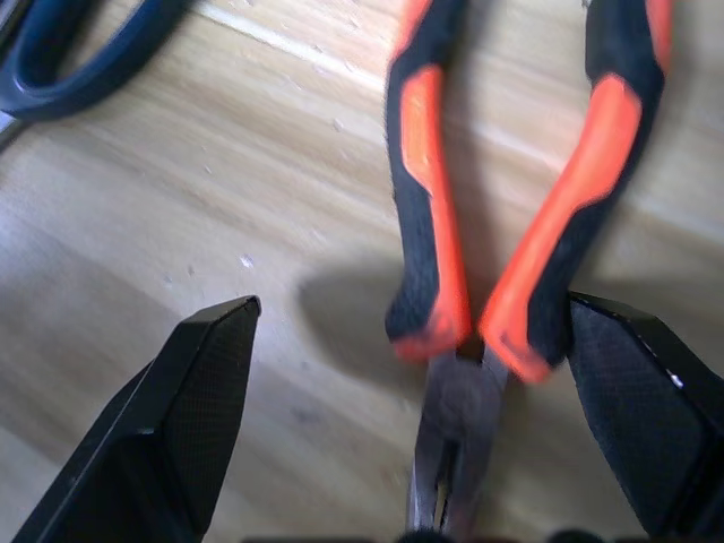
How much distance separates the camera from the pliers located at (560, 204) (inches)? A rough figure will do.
Roughly 4 in
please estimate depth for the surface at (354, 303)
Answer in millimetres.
Roughly 114 mm
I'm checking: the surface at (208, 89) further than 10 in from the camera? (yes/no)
No
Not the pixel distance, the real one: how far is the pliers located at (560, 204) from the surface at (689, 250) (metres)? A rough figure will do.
Roughly 0.04 m
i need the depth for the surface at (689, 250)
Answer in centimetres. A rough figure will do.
Roughly 10 cm
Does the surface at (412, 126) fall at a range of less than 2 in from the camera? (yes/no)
No
